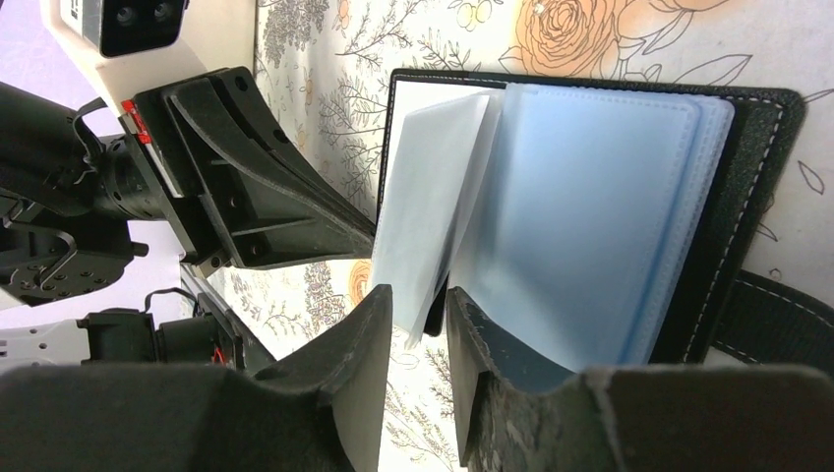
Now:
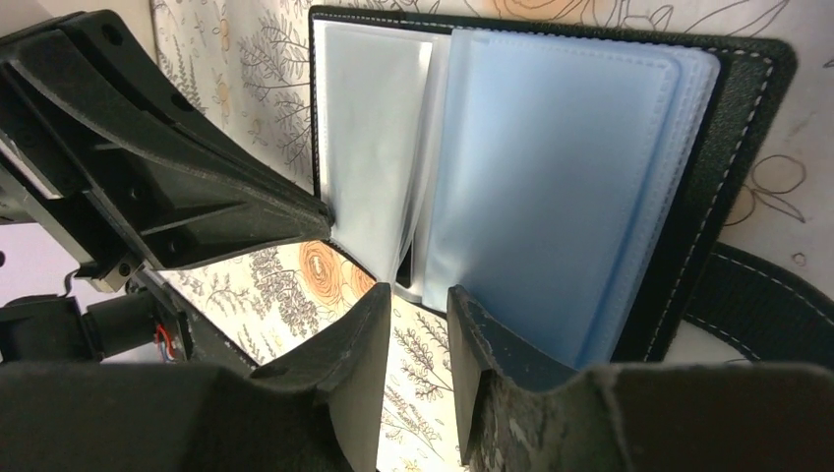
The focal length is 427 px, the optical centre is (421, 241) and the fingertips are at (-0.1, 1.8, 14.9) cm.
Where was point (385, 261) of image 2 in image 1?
[422, 292]
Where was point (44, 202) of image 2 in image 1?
[171, 199]
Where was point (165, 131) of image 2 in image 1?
[263, 154]
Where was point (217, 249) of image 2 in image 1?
[287, 256]
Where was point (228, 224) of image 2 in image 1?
[298, 236]
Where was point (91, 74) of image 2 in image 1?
[221, 109]
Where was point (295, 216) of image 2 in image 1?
[350, 234]
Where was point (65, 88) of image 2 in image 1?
[201, 117]
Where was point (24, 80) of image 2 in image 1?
[176, 109]
